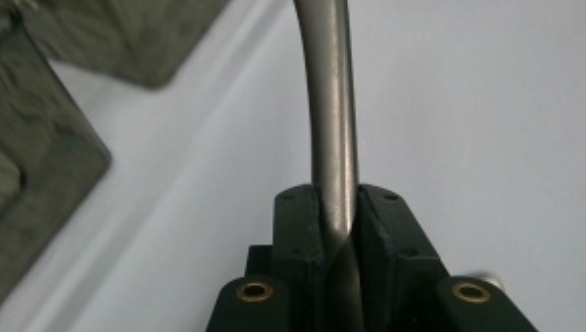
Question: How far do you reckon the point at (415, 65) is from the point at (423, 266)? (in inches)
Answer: 6.7 inches.

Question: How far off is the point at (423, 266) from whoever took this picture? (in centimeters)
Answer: 7.3 centimeters.

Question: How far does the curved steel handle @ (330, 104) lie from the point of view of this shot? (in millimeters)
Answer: 99 millimeters.

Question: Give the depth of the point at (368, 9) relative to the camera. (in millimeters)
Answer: 250 millimeters.

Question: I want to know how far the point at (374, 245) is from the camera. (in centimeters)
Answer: 8.2 centimeters.

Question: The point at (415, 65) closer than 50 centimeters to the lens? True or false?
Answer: True.

